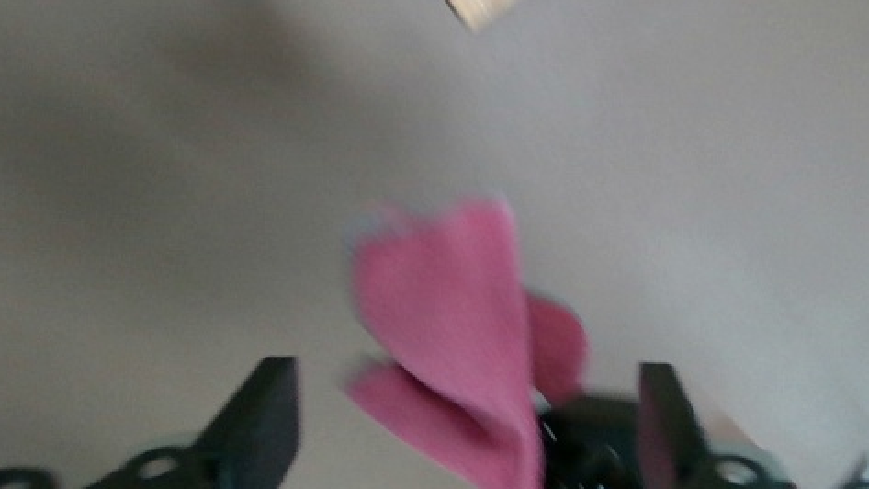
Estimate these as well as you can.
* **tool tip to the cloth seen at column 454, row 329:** 4.1 centimeters
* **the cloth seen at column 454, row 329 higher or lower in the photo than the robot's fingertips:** higher
